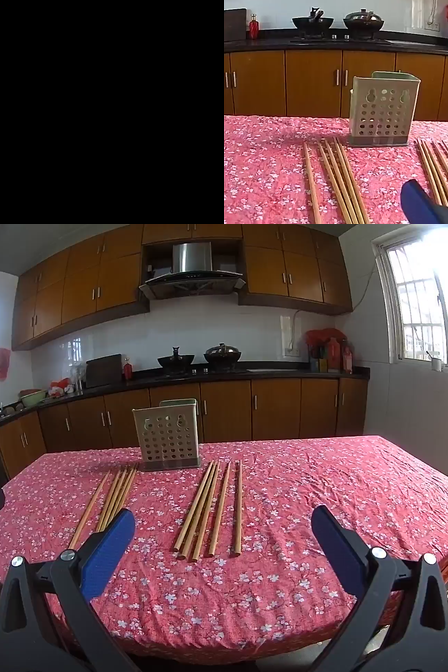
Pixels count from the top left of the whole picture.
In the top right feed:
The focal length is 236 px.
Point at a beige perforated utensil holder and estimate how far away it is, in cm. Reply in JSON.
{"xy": [382, 110], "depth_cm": 43.8}
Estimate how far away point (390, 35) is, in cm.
197.7
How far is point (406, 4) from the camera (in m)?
1.862
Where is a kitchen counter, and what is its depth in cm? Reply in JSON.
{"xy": [267, 46], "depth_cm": 149.9}
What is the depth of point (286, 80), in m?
1.575
